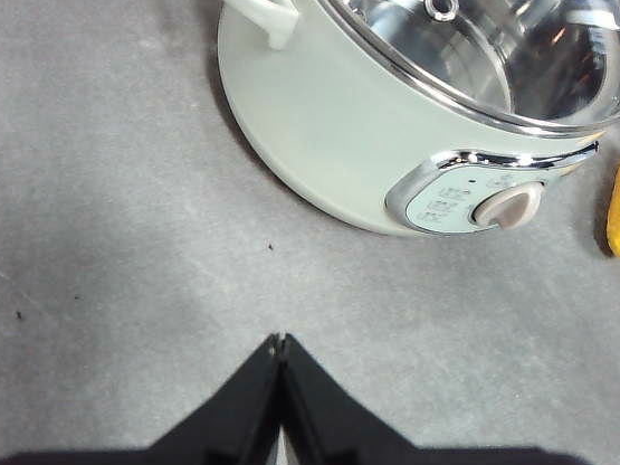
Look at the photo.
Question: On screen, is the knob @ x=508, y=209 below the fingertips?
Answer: No.

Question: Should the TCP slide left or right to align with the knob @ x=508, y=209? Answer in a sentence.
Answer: That's right.

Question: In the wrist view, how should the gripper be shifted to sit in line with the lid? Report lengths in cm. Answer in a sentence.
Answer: Correction is 18.6 centimetres right and 7.4 centimetres up.

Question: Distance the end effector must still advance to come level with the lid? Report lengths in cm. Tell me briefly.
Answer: 29.4 centimetres or so.

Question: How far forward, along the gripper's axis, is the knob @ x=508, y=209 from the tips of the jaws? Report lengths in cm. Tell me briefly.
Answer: Roughly 15.9 centimetres.

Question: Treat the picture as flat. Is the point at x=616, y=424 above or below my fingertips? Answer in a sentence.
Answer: The point at x=616, y=424 appears below the fingertips in the picture.

